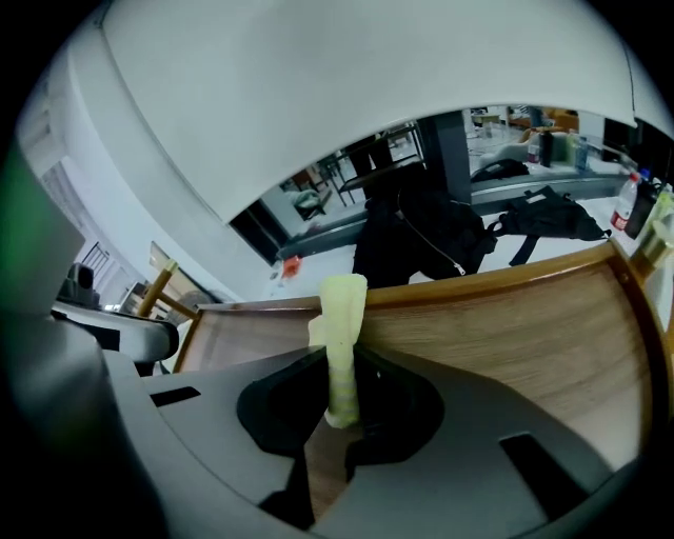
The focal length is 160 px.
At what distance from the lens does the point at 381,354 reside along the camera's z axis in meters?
0.090

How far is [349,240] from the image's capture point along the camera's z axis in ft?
2.229

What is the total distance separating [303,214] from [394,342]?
1.373 meters

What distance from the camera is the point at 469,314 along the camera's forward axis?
0.270ft

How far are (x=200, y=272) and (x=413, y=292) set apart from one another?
84.4 cm

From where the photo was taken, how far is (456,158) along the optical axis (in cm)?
31.7

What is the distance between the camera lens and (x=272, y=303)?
6.50 inches

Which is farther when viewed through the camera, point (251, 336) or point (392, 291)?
point (251, 336)

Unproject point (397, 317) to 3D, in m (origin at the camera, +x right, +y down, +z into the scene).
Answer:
(0.038, 0.035, 0.106)

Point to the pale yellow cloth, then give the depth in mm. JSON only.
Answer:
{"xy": [340, 337], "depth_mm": 93}

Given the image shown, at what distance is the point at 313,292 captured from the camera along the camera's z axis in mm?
598

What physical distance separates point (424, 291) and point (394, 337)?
1.44 inches

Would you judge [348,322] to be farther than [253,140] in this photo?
No

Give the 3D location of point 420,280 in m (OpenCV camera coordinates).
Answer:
(0.214, 0.035, 0.415)

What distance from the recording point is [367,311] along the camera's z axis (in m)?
0.120

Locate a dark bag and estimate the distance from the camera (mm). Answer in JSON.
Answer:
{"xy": [421, 237], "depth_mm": 411}

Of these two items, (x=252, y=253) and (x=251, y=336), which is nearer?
(x=251, y=336)

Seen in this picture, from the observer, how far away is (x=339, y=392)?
9.1 cm

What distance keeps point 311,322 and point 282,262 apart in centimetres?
78.2
